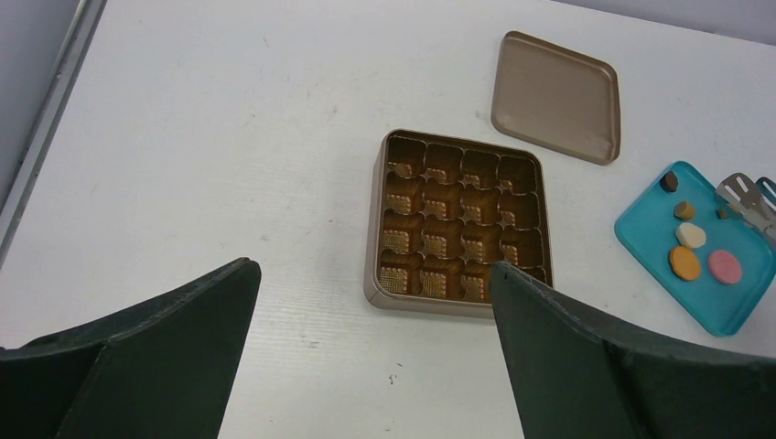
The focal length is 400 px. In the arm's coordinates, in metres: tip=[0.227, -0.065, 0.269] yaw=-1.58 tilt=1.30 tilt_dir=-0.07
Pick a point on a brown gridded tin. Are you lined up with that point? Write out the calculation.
Brown gridded tin: at (459, 206)
Where the gripper would land, going straight down: (326, 345)
Gap right in the image ≈ 0.134 m
Gap up in the image ≈ 0.150 m
Image right, in the arm's axes = (cos(yaw), sin(yaw)) = (cos(-1.58), sin(-1.58)) = (-0.009, -1.000)
Image up, in the arm's axes = (-sin(yaw), cos(yaw)) = (1.000, -0.009)
Move = gap right · image right + gap up · image up = 0.134 · (-0.009, -1.000) + 0.150 · (1.000, -0.009) = (0.149, -0.135) m
Goal = tip + move = (0.227, -0.065) + (0.149, -0.135) = (0.376, -0.200) m
Length of the move = √(0.149² + (-0.135)²) = 0.201 m
Lined up (within 0.02 m)? 0.201 ≥ 0.02, so no
